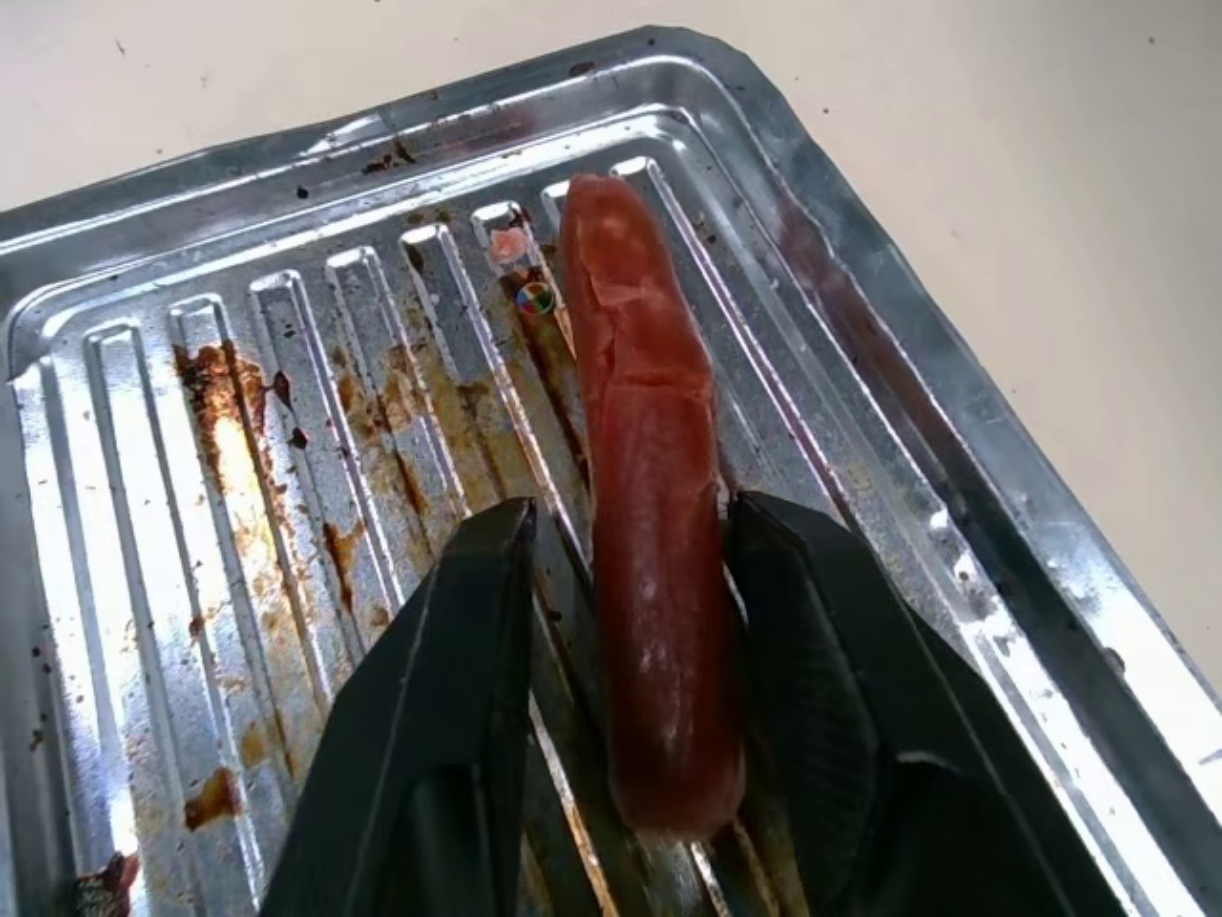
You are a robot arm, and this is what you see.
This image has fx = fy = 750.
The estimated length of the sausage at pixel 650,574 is 92 mm.
